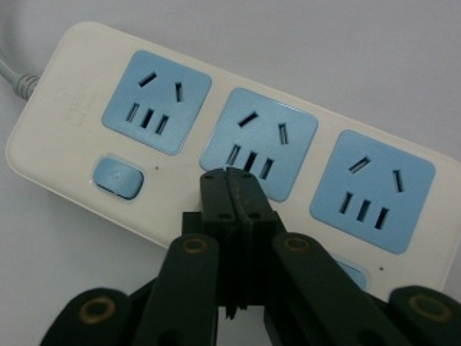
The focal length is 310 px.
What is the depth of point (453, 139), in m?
0.135
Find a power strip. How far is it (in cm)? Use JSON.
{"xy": [140, 118], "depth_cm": 11.9}
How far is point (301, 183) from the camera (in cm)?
10.9
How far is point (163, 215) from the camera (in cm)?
11.3
